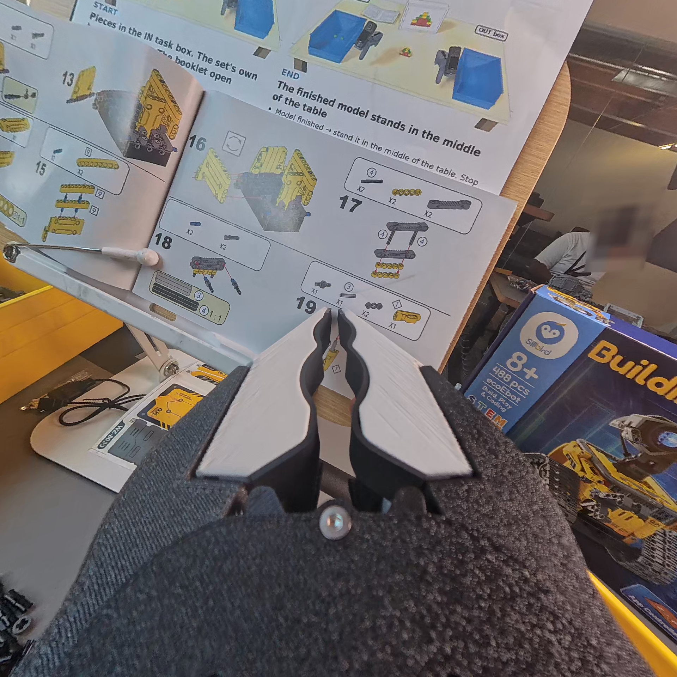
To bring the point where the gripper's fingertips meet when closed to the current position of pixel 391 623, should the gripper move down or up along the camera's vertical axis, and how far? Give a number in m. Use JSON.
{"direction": "down", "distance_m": 0.055}

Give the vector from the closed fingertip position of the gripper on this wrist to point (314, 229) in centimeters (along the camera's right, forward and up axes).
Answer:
(-1.3, 0.5, 4.6)

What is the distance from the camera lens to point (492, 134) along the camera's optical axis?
0.144 m

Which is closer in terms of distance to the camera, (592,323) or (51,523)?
(51,523)

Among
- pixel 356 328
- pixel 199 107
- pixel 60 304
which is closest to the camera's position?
pixel 356 328

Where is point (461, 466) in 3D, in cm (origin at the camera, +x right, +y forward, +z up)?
(2.8, 6.5, -2.9)

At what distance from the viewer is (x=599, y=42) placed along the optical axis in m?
2.442

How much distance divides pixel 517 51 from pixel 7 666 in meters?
0.413

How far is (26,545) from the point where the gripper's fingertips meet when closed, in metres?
0.265

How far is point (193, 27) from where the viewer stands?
167mm

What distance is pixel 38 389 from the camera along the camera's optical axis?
0.281 m

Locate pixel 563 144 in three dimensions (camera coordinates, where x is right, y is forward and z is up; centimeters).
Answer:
(225.3, 284.7, 194.2)

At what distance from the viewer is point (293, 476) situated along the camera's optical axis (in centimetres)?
7.0

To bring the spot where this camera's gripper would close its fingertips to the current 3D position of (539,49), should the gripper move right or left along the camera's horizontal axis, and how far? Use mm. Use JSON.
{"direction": "right", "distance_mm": 99}

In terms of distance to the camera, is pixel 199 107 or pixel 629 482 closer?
pixel 199 107

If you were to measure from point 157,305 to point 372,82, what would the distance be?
18.2 cm

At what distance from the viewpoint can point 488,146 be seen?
14.4 cm

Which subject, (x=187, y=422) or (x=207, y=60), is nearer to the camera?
(x=187, y=422)

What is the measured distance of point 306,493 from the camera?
270 mm

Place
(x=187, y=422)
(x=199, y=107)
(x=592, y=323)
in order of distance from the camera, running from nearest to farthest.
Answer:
1. (x=187, y=422)
2. (x=199, y=107)
3. (x=592, y=323)

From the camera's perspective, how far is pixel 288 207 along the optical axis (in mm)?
159

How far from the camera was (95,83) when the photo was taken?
156 millimetres

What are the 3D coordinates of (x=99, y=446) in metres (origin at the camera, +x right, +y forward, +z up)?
(-0.211, 0.250, -0.095)

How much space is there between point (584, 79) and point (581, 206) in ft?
3.879

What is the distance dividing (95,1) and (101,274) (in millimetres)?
171

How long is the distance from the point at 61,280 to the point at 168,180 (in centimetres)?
8.7

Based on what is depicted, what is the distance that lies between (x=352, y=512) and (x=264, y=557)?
1.7cm
